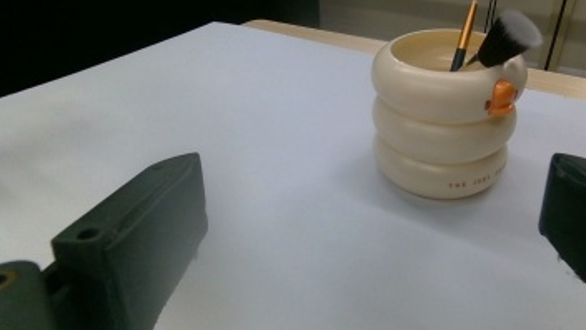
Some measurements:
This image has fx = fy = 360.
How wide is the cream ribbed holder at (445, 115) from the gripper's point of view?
9.3 cm
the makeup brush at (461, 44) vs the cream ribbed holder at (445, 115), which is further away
The makeup brush
